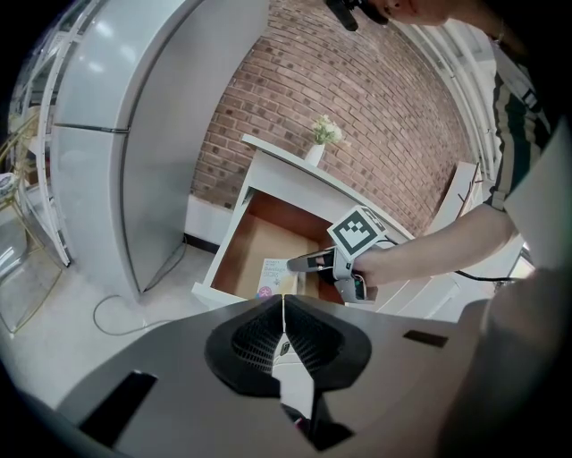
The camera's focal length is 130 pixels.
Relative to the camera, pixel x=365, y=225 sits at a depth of 19.3 centimetres.
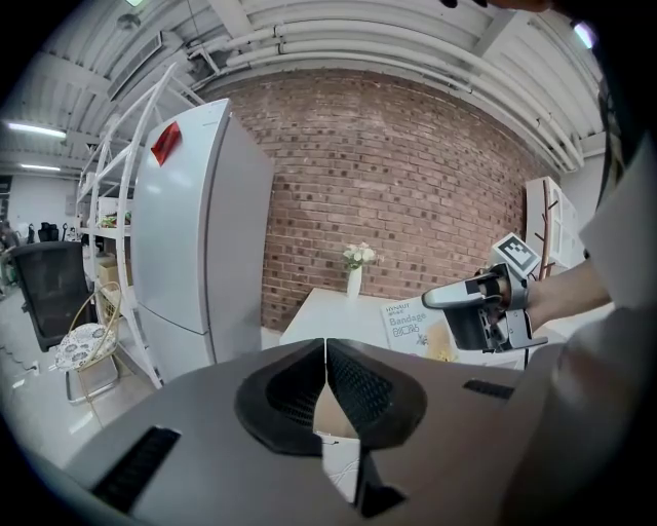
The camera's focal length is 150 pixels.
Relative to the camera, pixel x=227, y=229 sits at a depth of 56.6 centimetres.
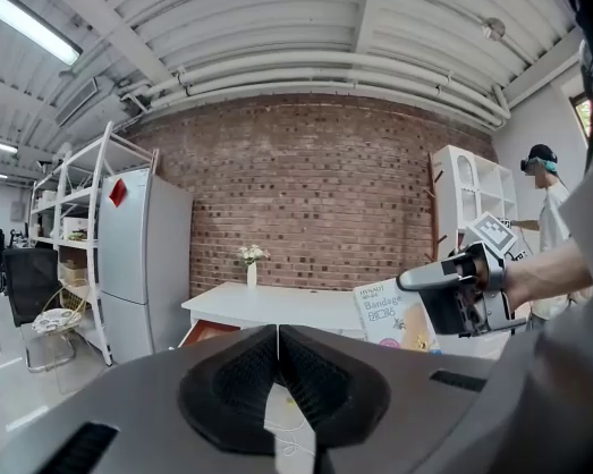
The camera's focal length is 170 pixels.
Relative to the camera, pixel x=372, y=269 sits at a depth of 138.1 centimetres.
